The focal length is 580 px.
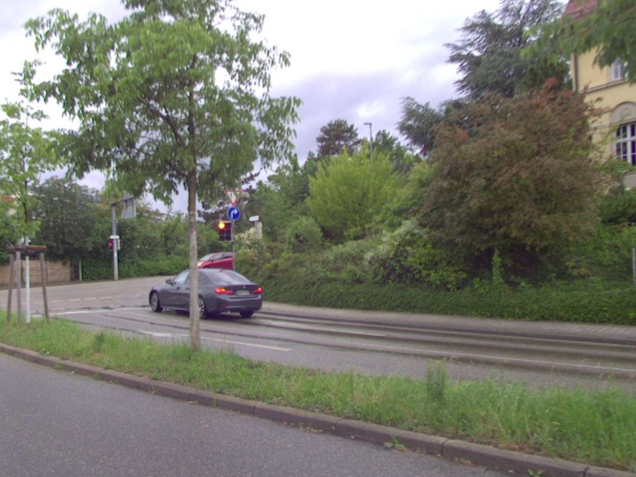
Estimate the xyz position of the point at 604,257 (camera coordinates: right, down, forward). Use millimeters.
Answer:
(7525, 524, 16808)

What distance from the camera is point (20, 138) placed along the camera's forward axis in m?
11.6

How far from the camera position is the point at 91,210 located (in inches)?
1794

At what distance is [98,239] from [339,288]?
104 ft

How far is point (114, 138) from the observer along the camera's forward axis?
7260mm

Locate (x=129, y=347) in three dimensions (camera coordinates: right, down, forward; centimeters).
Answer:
(-310, 174, 925)

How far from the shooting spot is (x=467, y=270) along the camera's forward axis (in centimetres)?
1747

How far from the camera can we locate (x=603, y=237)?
18.0m

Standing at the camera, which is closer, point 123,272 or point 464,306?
point 464,306

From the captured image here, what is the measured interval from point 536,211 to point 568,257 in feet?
6.67

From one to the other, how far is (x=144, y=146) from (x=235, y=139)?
4.39ft

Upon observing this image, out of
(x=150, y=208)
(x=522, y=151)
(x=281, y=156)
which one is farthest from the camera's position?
(x=150, y=208)

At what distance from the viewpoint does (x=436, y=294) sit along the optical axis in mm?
16977

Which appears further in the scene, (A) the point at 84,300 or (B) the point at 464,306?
(A) the point at 84,300

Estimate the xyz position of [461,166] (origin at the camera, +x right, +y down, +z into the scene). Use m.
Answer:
(3.84, -1.90, 16.90)

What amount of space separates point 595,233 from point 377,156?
12.2m

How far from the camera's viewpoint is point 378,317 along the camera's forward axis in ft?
54.9

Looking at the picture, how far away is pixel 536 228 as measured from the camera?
1551 cm

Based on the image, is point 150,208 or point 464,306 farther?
point 150,208

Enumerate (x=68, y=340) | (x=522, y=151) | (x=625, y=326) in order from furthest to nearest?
(x=522, y=151)
(x=625, y=326)
(x=68, y=340)

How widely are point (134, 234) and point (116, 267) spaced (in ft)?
10.3

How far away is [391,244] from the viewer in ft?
58.7

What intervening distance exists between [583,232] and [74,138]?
12232 millimetres
